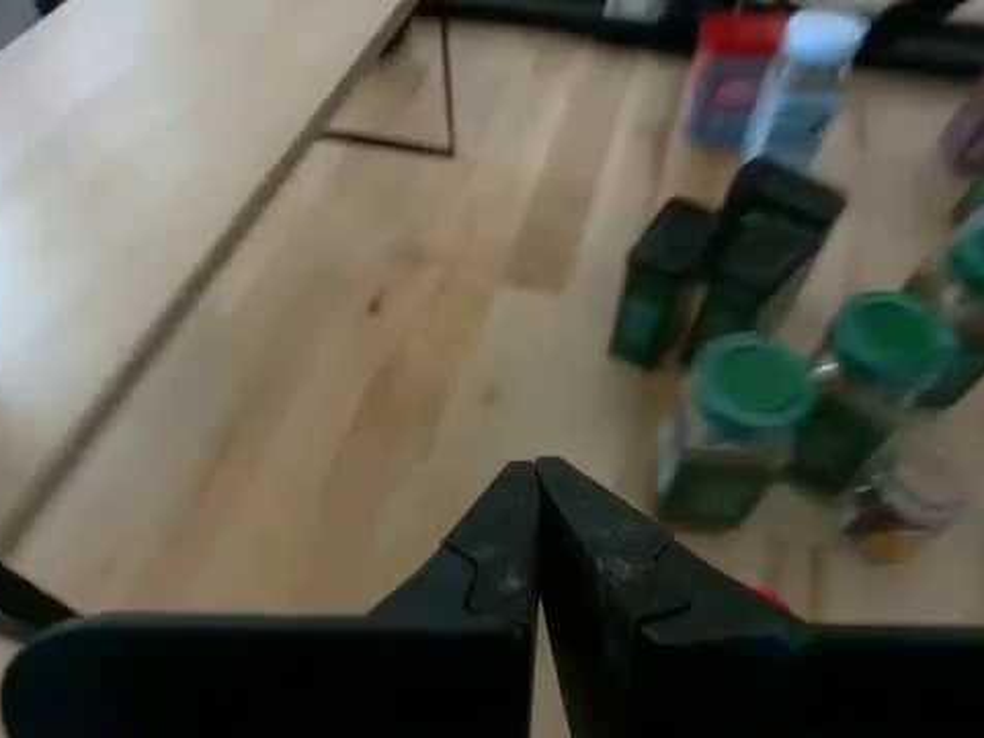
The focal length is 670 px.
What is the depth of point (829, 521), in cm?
33.2
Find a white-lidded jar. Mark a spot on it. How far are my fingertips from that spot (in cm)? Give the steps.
Where the fingertips would meet: at (527, 491), depth ~ 11.0 cm
White-lidded jar: at (796, 109), depth ~ 43.6 cm
Forward = object depth - fingertip depth = 43.6 - 11.0 = 32.6 cm
Right of the fingertips ~ 20.9 cm
Down from the fingertips ~ -19.5 cm
Distance = sqrt(forward**2 + right**2 + down**2) = sqrt(32.6**2 + 20.9**2 + (-19.5)**2) = 43.4 cm
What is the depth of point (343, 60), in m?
0.333
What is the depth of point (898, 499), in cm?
28.5
